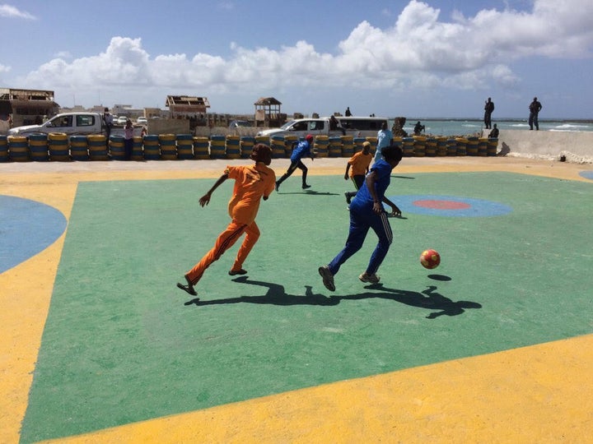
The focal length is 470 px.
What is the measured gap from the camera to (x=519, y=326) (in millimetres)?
4824

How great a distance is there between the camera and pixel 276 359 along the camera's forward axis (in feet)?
13.4

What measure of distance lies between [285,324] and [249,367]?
89 centimetres

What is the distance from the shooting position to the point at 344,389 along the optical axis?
3.66m

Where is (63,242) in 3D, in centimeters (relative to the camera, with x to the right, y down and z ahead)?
(-379, 33, 768)

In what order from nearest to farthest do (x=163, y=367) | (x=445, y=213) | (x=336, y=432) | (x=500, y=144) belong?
(x=336, y=432), (x=163, y=367), (x=445, y=213), (x=500, y=144)

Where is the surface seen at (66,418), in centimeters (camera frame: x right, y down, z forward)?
(-159, 136, 326)

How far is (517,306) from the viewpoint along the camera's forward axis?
536 centimetres

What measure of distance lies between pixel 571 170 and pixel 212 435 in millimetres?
21236

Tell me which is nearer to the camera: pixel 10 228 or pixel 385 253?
pixel 385 253

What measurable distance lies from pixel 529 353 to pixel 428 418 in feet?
4.97

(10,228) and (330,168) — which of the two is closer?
(10,228)

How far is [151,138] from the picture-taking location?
20.6 m

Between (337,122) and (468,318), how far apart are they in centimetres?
2185

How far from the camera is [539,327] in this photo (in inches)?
189

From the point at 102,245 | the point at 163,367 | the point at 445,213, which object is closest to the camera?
the point at 163,367

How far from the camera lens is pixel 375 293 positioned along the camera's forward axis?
571 centimetres

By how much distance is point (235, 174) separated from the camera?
18.3 ft

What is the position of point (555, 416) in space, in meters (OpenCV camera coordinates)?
(1.85, 1.39, 3.38)

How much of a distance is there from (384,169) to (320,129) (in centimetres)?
2033

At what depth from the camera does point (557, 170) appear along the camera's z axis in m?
19.9

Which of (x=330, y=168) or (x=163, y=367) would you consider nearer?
(x=163, y=367)

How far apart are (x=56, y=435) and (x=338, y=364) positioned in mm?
2150
